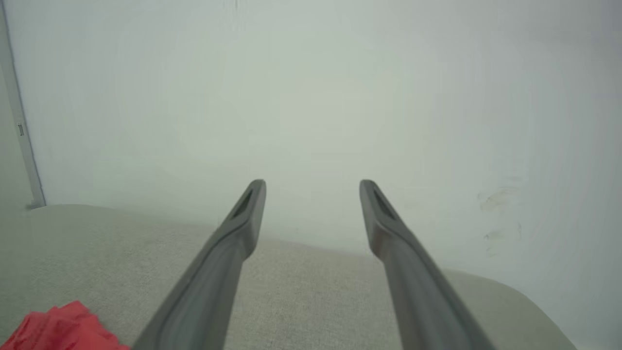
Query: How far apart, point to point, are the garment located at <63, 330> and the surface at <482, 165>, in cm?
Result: 71.9cm
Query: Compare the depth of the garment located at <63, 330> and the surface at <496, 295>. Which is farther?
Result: The surface at <496, 295>
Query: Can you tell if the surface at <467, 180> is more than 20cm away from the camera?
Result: Yes
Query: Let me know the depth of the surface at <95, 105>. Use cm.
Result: 70.0cm
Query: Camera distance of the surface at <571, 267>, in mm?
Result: 516mm
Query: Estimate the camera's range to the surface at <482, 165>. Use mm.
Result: 513mm
